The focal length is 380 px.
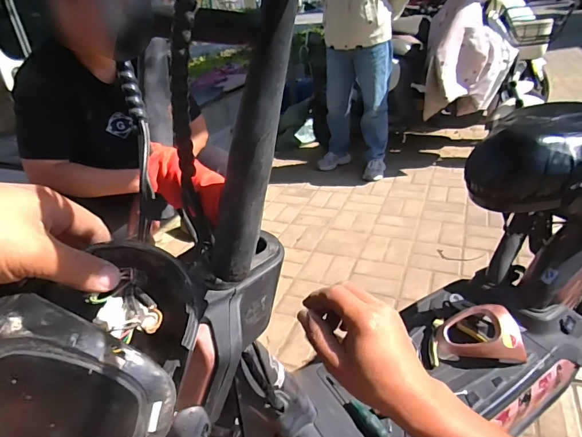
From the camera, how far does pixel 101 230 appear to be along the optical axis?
274mm

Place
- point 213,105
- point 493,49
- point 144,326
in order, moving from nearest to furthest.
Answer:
point 144,326, point 493,49, point 213,105

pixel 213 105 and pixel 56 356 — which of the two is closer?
pixel 56 356

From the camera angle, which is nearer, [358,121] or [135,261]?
[135,261]

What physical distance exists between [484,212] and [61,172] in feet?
5.26

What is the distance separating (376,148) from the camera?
83.60 inches

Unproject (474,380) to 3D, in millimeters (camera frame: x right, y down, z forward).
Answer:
(321, 284, 674)

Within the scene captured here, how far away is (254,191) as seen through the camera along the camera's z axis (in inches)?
10.68

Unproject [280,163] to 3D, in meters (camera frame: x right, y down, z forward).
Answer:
(-0.066, -0.363, 2.550)

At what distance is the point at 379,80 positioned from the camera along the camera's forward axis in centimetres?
190.5

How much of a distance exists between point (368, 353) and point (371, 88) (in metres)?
1.81

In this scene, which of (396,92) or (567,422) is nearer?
(567,422)

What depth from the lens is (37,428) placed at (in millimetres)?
202

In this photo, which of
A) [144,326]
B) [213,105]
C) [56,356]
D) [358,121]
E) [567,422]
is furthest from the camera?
[213,105]

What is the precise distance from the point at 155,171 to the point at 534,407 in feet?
2.39

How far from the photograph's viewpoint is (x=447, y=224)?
1672 millimetres

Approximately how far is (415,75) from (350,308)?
88.61 inches

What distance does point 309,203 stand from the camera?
1985 mm

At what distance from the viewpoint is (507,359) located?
67.1cm

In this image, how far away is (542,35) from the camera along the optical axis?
1911 mm

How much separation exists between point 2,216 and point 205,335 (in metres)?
0.20

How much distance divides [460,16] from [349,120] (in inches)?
28.34

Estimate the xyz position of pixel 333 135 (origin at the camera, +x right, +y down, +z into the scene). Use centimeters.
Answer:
(25.0, -49.5, 228.4)
